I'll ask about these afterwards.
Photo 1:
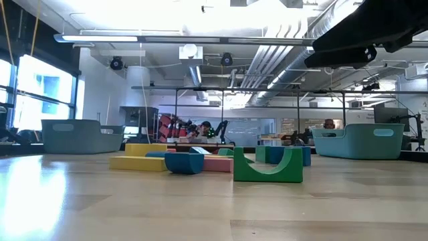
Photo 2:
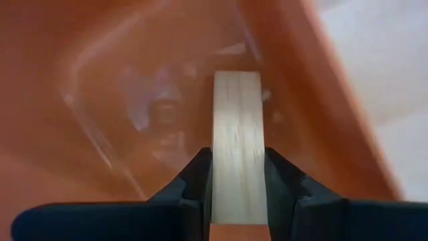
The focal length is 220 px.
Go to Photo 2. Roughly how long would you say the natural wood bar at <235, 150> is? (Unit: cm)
8 cm
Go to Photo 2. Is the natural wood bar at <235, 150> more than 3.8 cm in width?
no
